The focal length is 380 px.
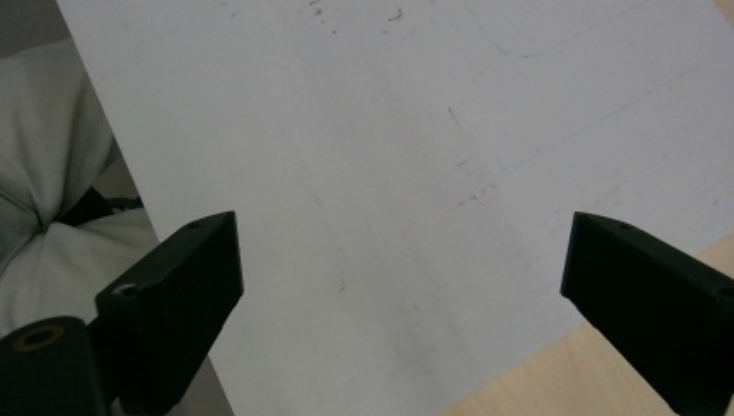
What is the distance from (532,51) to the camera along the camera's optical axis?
1.027 ft

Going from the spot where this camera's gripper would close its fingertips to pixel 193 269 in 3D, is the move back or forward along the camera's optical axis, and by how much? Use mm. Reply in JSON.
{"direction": "back", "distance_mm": 37}

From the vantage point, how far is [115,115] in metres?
0.282

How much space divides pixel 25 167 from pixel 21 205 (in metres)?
0.045

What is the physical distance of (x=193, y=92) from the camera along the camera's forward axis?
0.948ft

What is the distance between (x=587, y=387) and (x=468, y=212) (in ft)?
0.484

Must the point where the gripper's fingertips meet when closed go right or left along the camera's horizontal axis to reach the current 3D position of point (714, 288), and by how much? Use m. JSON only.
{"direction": "right", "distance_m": 0.049}

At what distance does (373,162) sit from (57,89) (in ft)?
1.245

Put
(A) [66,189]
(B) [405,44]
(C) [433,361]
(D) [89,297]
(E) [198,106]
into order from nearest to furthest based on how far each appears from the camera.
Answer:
(C) [433,361] < (E) [198,106] < (B) [405,44] < (D) [89,297] < (A) [66,189]

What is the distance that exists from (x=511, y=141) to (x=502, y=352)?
15.8cm

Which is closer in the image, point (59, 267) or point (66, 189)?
point (59, 267)

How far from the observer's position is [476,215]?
11.08 inches

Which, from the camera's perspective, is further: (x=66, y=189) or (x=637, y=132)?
(x=66, y=189)

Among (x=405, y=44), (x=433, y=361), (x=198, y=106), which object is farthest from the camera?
(x=405, y=44)

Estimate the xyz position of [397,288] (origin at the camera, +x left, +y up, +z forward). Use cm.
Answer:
(-2.2, -5.7, 26.7)

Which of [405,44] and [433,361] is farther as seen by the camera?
[405,44]

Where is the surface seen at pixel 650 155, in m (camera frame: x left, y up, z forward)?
(-0.228, 0.042, 0.299)

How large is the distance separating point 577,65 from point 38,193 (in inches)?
22.62

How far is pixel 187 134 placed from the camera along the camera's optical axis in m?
0.282

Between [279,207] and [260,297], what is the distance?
6.5 centimetres

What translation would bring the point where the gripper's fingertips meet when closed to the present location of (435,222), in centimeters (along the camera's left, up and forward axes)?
(-4.2, -0.5, 16.6)

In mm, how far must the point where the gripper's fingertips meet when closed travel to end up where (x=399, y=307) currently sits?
165

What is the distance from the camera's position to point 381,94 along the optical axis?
0.297 metres

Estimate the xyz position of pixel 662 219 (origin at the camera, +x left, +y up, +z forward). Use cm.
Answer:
(-22.9, -0.9, 28.9)

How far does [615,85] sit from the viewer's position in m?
0.311

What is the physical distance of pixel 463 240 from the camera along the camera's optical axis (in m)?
0.277

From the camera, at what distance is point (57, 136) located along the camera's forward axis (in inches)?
16.45
